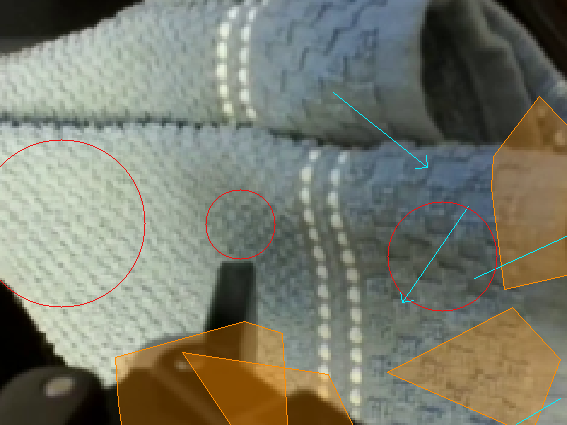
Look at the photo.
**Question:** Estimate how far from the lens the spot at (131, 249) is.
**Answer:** 21.9 centimetres, roughly.

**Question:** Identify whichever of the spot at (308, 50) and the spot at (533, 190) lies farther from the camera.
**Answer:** The spot at (308, 50) is the farther one.

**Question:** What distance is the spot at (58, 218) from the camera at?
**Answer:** Around 22.9 centimetres.

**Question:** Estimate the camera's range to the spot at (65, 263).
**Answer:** The depth is 23.1 centimetres.

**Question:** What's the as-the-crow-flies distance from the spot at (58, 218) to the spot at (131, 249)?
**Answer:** Best guess: 2.7 centimetres.

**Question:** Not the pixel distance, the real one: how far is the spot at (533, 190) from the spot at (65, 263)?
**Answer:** Around 14.6 centimetres, point to point.

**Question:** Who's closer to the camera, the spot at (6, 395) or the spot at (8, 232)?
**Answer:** Pretty sure it's the spot at (6, 395).

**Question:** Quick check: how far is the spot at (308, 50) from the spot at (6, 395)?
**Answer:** roughly 10.2 centimetres

